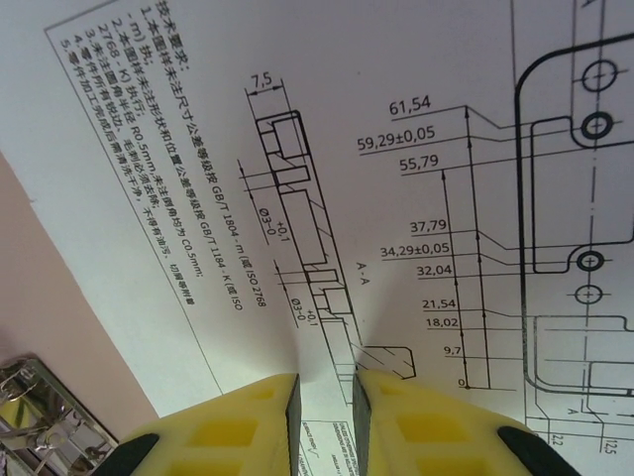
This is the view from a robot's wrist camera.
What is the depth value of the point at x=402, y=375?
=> It's 87 millimeters away.
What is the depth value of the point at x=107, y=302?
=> It's 101 millimeters away.
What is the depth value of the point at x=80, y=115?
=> It's 77 millimeters away.
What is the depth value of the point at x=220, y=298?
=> It's 91 millimeters away.
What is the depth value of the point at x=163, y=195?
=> It's 81 millimeters away.
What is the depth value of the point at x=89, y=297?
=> It's 102 millimeters away.
